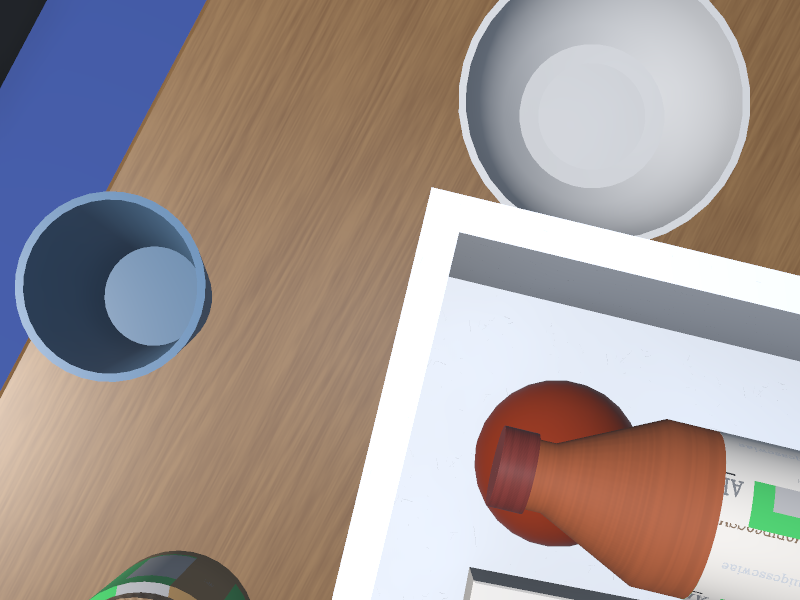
With the bottle @ (665, 506) set to zero depth, the cup @ (111, 287) sits at 12.0 cm.
With the point at (377, 474) set to zero depth, the point at (628, 593) sits at 21.4 cm.
Looking through the camera, the bowl @ (605, 109) is about 60.9 cm away.
